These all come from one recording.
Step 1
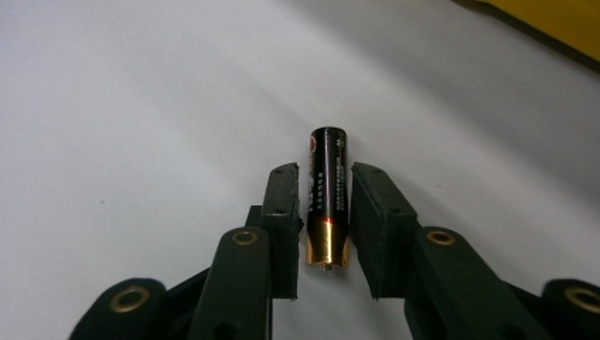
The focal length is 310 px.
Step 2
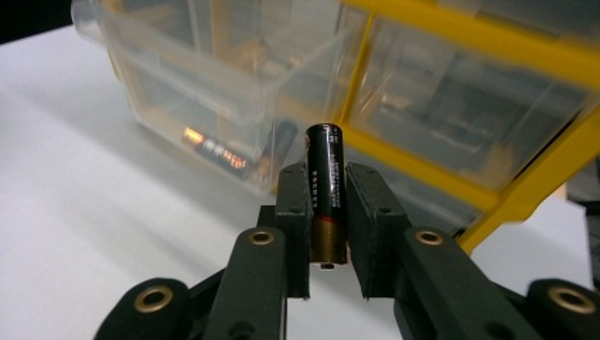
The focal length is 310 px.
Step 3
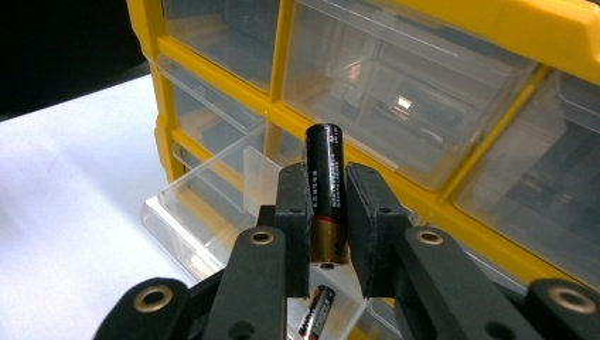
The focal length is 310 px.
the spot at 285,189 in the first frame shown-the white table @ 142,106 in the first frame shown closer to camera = the spot at 285,189 in the first frame shown
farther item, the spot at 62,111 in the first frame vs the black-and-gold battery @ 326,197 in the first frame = the spot at 62,111 in the first frame
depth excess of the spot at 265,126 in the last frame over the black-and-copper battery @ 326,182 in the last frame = 4.7 in
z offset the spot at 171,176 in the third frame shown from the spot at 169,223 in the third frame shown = 8.0 in
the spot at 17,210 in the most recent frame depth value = 14.0 in
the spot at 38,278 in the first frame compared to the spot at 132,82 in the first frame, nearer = the spot at 38,278 in the first frame
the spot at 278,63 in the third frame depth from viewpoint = 7.3 in
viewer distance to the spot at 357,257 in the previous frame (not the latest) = 3.3 in
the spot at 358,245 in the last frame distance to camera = 3.2 in
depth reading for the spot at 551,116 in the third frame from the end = 5.0 in
